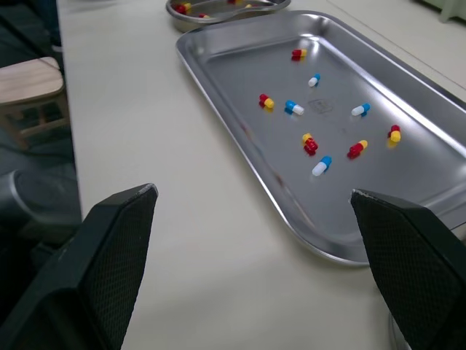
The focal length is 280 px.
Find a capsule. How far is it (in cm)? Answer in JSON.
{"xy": [322, 165], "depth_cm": 22.8}
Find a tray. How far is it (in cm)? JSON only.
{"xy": [238, 61], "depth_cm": 33.3}
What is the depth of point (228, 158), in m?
0.239
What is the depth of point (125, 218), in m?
0.074
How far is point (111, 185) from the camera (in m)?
0.220
